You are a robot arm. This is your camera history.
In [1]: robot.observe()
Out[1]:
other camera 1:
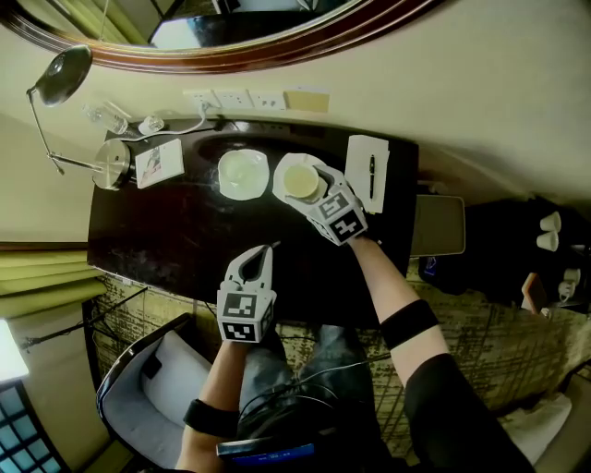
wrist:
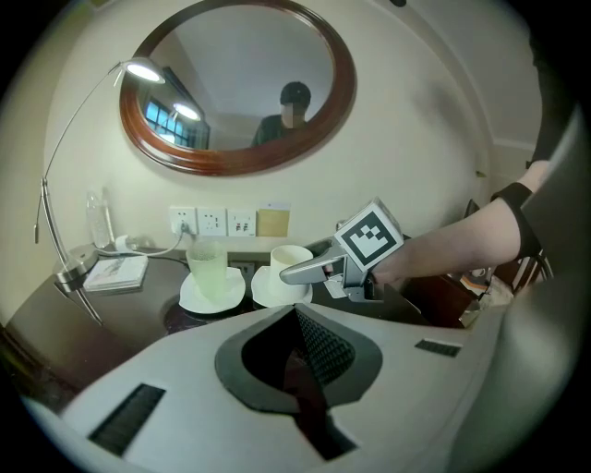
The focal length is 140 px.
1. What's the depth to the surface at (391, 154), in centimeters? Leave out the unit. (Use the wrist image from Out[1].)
46.2
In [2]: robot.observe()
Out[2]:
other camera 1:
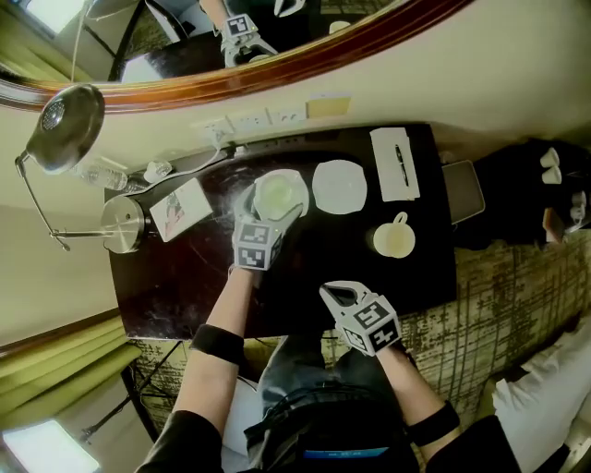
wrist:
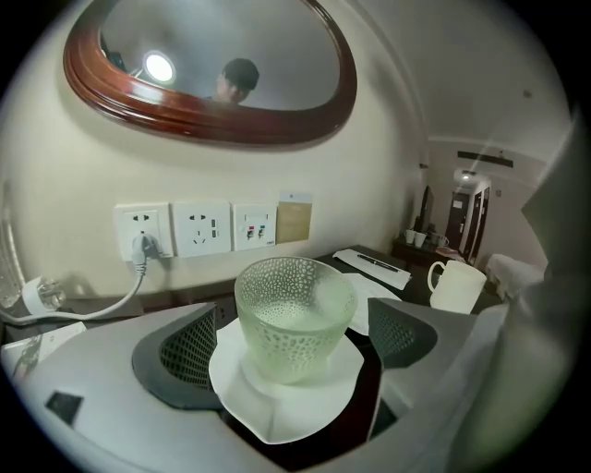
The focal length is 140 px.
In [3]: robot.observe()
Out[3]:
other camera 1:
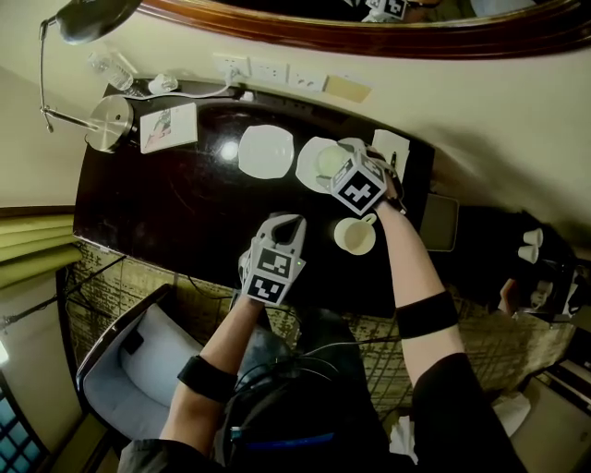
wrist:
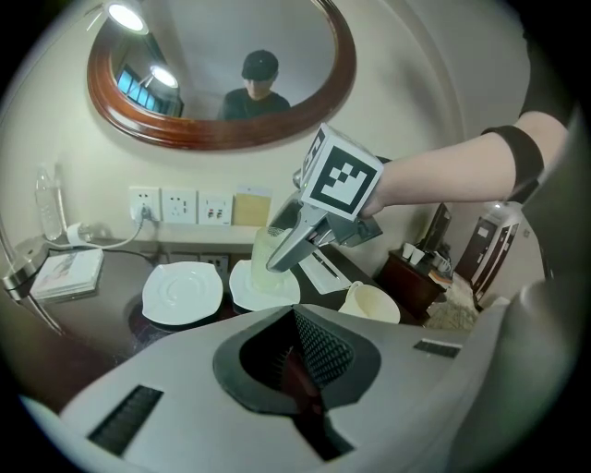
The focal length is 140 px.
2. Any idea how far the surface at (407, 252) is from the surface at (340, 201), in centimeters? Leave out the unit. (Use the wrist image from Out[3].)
110.2
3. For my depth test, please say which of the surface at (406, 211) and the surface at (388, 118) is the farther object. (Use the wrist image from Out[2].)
surface at (406, 211)
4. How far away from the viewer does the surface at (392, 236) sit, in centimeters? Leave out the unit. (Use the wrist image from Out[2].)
94.4
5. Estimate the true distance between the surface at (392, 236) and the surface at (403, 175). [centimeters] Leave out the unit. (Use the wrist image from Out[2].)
47.2
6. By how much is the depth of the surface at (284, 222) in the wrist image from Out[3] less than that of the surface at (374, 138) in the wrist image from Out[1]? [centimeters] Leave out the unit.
17.0
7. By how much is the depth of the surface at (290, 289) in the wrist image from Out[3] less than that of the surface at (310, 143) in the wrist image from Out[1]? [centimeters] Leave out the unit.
9.2
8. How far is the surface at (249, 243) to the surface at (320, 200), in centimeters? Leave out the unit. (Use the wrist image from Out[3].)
34.4
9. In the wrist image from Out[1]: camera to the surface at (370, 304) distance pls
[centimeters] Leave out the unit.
29.8
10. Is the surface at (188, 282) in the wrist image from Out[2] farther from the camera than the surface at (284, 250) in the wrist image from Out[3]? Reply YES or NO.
YES
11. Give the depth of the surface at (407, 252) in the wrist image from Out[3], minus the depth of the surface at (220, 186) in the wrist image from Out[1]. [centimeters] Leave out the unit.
48.6
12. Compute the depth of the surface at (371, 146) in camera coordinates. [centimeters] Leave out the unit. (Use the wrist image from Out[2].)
47.0
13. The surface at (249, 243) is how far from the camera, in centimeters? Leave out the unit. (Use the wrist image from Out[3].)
42.9
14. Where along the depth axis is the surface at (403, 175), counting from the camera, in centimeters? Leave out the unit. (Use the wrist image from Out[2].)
83.7
